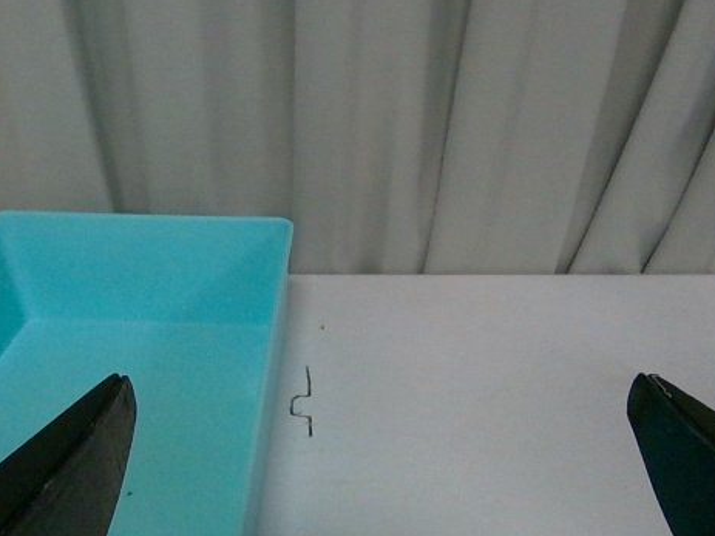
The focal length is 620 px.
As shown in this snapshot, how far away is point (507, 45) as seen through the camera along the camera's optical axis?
0.464 m

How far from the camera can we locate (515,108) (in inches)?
19.56

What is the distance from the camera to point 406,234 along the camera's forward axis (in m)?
0.573

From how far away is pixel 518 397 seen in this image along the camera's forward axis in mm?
472

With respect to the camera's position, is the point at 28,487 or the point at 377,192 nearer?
the point at 28,487

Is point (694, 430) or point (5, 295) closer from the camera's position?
point (694, 430)

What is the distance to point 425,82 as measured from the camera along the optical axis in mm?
487

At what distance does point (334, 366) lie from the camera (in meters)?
0.488

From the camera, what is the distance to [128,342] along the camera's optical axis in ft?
1.626

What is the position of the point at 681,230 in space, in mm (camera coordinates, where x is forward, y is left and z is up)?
(596, -304, 35)

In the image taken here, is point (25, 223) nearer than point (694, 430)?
No

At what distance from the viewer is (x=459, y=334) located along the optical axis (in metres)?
0.530

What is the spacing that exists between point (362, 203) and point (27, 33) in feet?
0.971

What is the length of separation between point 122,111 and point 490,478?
0.389 meters

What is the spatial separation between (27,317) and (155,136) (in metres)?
0.190

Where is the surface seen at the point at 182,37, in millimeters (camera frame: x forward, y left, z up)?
(442, 129, 170)

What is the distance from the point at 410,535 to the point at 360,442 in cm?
7.3
